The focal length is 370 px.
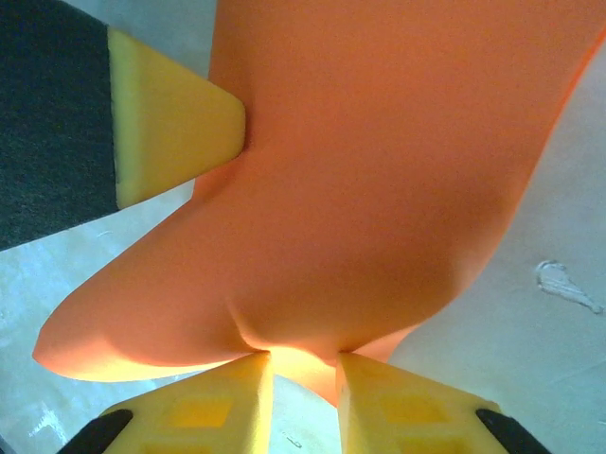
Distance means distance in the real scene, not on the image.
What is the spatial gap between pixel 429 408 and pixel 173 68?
8.4cm

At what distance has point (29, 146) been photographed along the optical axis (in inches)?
2.57

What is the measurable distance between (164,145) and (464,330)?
7.8 cm

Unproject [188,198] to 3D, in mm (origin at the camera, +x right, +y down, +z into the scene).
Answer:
(-37, -11, 121)

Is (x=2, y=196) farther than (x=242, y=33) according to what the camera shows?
No

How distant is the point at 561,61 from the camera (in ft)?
0.222

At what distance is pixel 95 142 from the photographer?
71 mm

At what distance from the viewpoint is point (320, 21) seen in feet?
0.293

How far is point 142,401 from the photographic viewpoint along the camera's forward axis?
0.067 m

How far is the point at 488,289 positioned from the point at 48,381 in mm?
217

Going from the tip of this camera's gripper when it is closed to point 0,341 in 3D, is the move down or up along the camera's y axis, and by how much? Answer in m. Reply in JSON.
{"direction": "down", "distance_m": 0.030}

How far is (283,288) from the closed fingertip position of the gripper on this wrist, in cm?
2.1

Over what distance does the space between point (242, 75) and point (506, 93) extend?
65 mm

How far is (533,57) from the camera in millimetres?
70

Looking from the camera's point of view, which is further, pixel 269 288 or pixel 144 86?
pixel 269 288

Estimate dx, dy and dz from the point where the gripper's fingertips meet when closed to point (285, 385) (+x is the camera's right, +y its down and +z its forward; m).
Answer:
(-0.006, 0.011, 0.018)

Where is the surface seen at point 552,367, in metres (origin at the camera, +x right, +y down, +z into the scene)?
(0.051, 0.028, 0.075)

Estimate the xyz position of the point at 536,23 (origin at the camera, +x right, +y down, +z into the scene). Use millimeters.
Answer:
(44, -39, 69)

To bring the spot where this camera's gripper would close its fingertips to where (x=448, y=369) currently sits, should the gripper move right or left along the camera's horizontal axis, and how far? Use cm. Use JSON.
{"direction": "right", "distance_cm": 3.3}

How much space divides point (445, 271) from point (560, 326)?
2.4 cm

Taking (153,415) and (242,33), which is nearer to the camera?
(153,415)

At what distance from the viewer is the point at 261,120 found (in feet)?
0.322

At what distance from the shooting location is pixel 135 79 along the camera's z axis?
7.2 centimetres

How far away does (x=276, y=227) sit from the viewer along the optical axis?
0.095 metres
